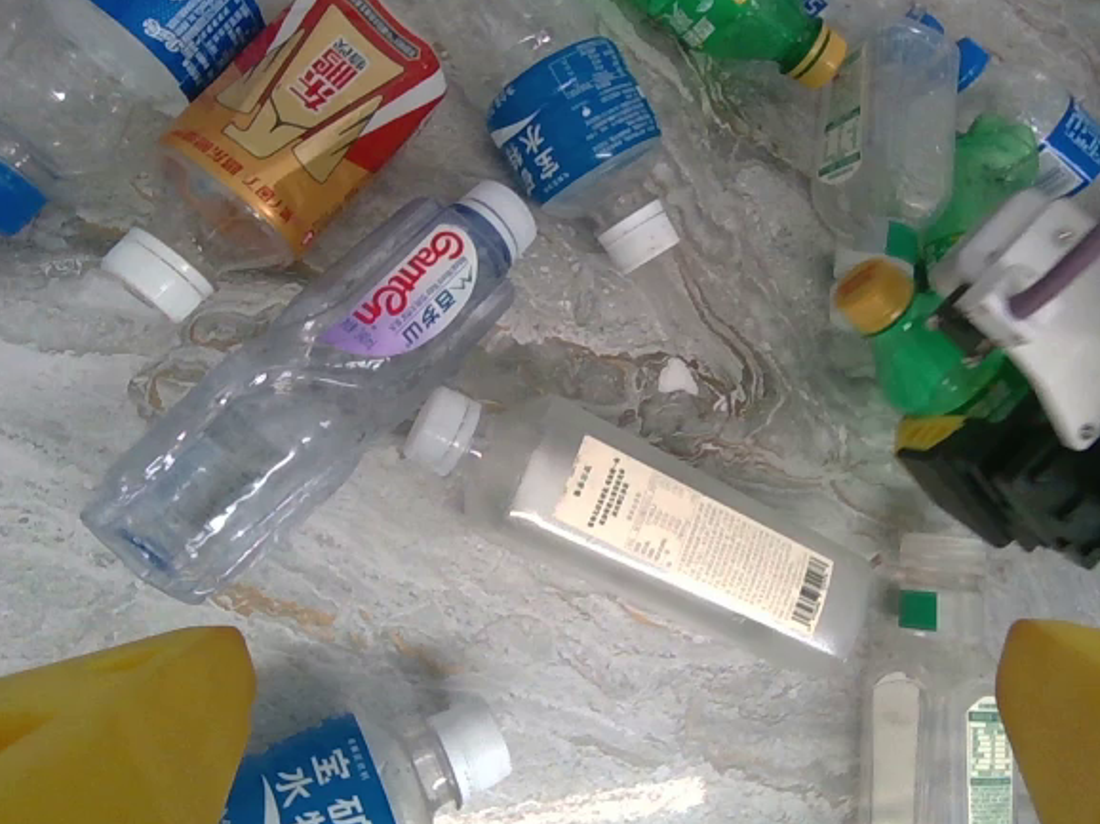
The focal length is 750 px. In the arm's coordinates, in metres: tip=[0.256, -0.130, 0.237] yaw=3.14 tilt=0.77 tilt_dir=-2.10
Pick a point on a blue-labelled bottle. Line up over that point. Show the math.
Blue-labelled bottle: pixel (345, 784)
Spot straight below the gripper: (371, 577)
Offset right in the picture ≈ -0.013 m
Offset up in the picture ≈ -0.059 m
Picture right, in the arm's axes = (cos(yaw), sin(yaw)) = (cos(3.14), sin(3.14)) = (-1.000, 0.002)
Picture up, in the arm's axes = (-sin(yaw), cos(yaw)) = (-0.002, -1.000)
Move = offset right × picture right + offset up × picture up = -0.013 × (-1.000, 0.002) + (-0.059) × (-0.002, -1.000) = (0.013, 0.059) m
Goal = tip + move = (0.256, -0.130) + (0.013, 0.059) = (0.269, -0.071) m
Distance to move = √(0.013² + 0.059²) = 0.060 m
Lined up to begin with (within 0.02 m)? 0.060 ≥ 0.02, so no
